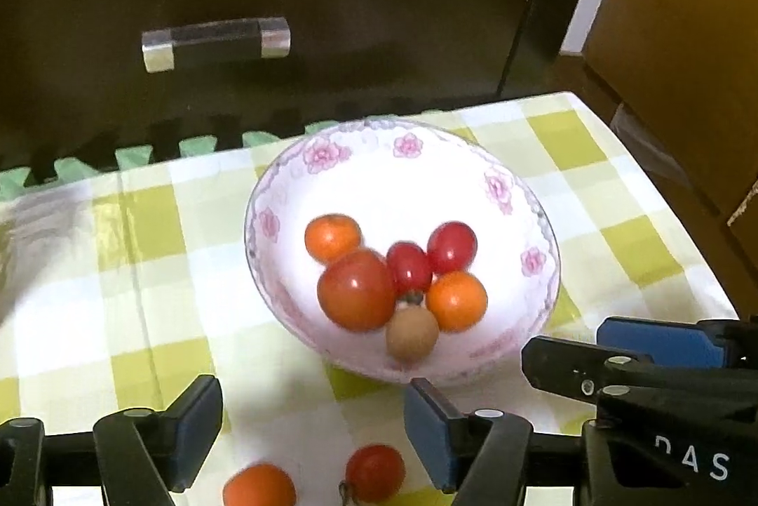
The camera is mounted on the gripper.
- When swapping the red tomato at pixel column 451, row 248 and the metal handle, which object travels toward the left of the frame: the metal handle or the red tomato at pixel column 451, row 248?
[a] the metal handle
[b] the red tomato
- b
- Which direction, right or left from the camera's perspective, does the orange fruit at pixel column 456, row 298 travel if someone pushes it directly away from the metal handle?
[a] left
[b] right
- b
